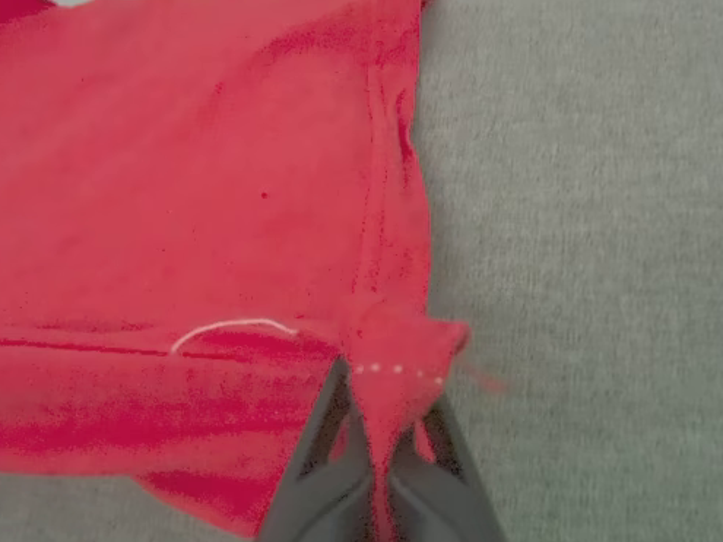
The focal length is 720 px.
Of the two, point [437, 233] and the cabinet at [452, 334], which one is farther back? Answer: Cabinet not visible.
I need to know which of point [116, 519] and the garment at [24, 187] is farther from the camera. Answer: garment at [24, 187]
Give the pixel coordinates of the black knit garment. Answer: No black knit garment visible.
